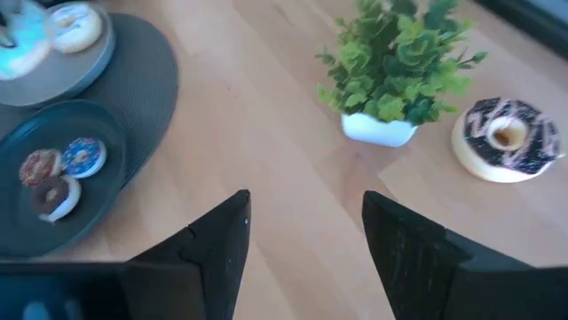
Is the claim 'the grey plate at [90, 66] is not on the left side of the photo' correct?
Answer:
no
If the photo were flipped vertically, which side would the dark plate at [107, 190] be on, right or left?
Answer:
left
